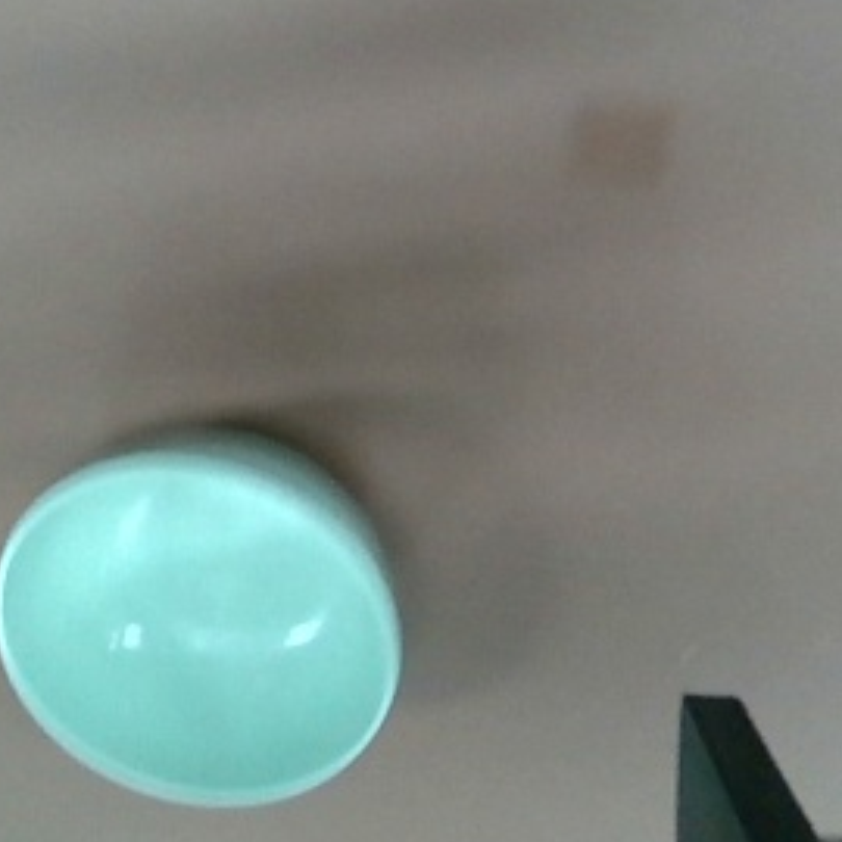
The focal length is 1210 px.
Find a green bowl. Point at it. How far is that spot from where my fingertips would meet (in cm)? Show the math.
Where the fingertips would meet: pixel (333, 715), depth ≈ 16.4 cm
Green bowl: pixel (194, 590), depth ≈ 41.7 cm
Forward = object depth − fingertip depth = 41.7 − 16.4 = 25.3 cm
Right of the fingertips ≈ -6.5 cm
Down from the fingertips ≈ 4.9 cm
Distance = √(forward² + right² + down²) = √(25.3² + (-6.5)² + 4.9²) = 26.6 cm
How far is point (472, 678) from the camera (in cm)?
45.3
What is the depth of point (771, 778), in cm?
12.5
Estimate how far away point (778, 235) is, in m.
0.379
